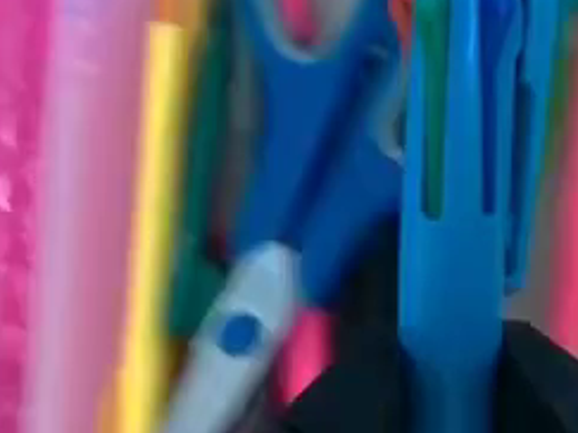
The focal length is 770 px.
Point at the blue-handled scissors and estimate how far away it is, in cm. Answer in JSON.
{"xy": [322, 189], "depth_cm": 17.0}
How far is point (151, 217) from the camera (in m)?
0.183
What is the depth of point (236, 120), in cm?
18.5
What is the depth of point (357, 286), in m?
0.172
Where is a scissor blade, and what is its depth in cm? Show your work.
Position in the image: (243, 331)
Edges: (189, 364), (250, 395)
Apparent size = √((250 − 189)² + (395 − 364)²) = 68 px
Physical size ≈ 1.6 cm
Depth = focal length × physical size / apparent size = 770 × 1.6 / 68 = 18.1 cm
